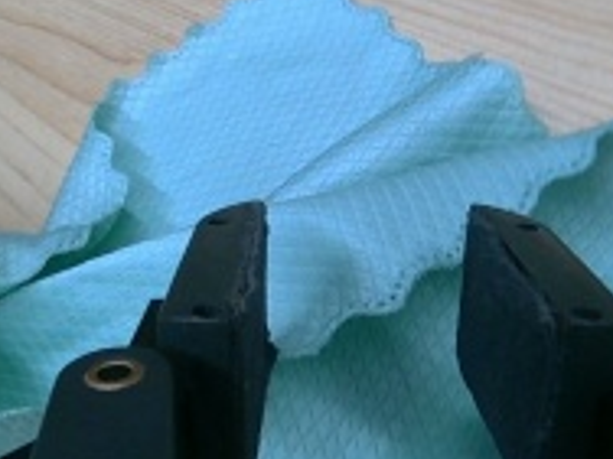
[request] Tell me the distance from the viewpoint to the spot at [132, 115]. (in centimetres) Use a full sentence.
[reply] The spot at [132, 115] lies at roughly 18.6 cm from the camera.
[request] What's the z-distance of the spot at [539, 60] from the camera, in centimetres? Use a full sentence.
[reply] The spot at [539, 60] lies at roughly 16.3 cm from the camera.
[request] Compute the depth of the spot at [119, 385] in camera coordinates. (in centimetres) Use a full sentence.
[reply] The z-distance from the camera to the spot at [119, 385] is 6.6 cm.
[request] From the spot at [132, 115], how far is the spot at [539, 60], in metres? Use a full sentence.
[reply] The direct distance between the spot at [132, 115] and the spot at [539, 60] works out to 0.102 m.
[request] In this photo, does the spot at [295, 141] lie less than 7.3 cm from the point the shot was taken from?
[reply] No.
